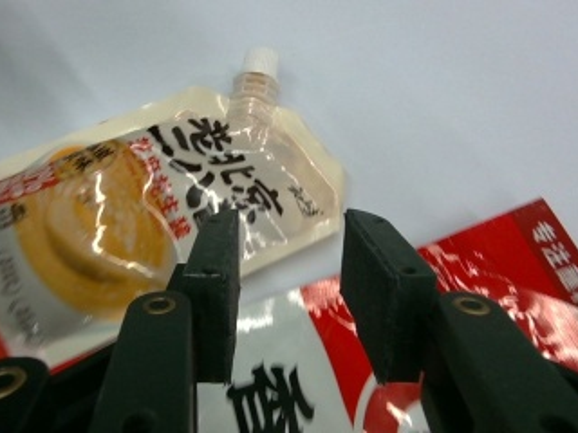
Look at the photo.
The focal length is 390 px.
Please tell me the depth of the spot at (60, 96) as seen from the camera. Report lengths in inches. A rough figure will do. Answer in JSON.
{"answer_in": 7}
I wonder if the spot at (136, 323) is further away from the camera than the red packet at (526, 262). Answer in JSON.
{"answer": false}
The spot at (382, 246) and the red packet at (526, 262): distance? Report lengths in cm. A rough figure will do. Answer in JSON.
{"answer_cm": 10}
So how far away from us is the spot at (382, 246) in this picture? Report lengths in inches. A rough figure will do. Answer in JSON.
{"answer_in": 3}
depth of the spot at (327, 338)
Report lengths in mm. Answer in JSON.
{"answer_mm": 142}
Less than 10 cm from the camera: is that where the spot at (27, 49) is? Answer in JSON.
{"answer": false}
